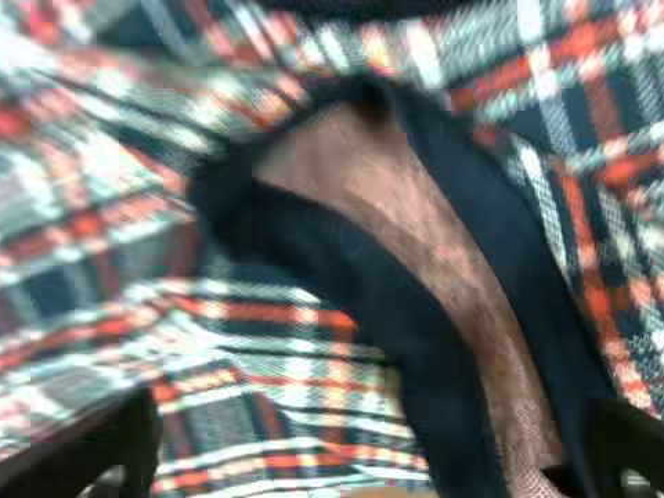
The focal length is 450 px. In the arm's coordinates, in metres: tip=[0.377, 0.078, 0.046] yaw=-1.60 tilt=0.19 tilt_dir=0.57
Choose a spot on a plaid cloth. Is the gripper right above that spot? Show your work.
Plaid cloth: at (643, 103)
Spot straight below the gripper: (394, 337)
Offset right in the picture ≈ 0.064 m
Offset up in the picture ≈ 0.065 m
Picture right, in the arm's axes = (cos(yaw), sin(yaw)) = (cos(-1.60), sin(-1.60)) = (-0.029, -1.000)
Picture up, in the arm's axes = (-sin(yaw), cos(yaw)) = (1.000, -0.029)
Move = offset right * picture right + offset up * picture up = 0.064 * (-0.029, -1.000) + 0.065 * (1.000, -0.029) = (0.063, -0.066) m
New position = tip + move = (0.377, 0.078) + (0.063, -0.066) = (0.440, 0.012) m
Distance to move = sqrt(0.063^2 + (-0.066)^2) = 0.091 m
Lined up (within 0.02 m)? 0.091 >= 0.02, so no
